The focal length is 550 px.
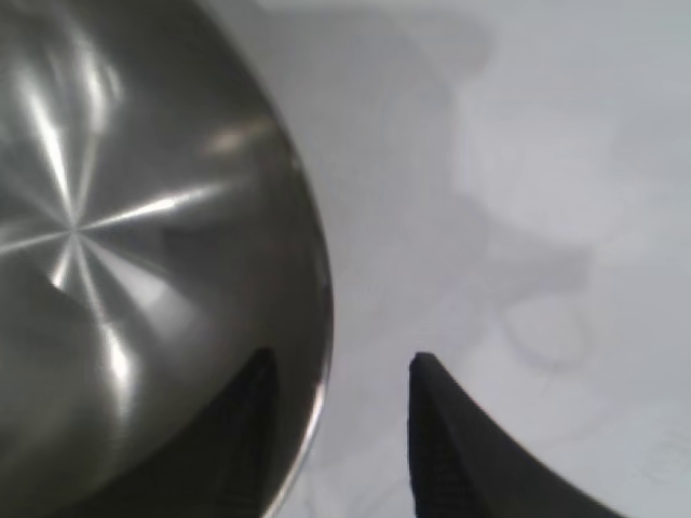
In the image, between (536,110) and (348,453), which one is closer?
(536,110)

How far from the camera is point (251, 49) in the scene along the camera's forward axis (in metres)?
0.218

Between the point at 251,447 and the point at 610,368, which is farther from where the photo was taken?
the point at 610,368

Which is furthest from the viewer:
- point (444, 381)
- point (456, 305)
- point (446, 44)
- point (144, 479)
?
point (456, 305)

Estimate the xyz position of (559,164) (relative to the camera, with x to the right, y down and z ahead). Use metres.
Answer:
(0.083, -0.033, 0.220)

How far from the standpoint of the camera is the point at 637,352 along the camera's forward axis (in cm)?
23.4

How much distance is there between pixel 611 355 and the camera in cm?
23.5

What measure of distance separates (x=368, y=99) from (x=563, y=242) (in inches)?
3.84

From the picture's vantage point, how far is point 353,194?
8.96 inches

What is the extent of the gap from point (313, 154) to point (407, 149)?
0.038 meters

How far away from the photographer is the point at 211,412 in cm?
9.2

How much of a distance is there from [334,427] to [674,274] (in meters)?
0.157

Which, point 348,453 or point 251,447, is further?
point 348,453

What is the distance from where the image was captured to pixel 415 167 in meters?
0.224

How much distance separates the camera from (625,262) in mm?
226

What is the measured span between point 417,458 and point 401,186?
13.4 centimetres

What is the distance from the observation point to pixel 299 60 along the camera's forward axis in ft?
0.713

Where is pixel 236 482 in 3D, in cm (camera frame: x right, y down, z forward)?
(-1.7, 3.5, 8.3)

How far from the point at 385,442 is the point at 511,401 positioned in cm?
5.9

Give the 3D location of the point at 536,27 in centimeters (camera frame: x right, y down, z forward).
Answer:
(7.0, -8.3, 21.0)

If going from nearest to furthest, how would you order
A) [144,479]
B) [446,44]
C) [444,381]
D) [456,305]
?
[144,479] < [444,381] < [446,44] < [456,305]

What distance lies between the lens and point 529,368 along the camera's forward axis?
239 millimetres

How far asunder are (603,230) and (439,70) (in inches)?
3.60
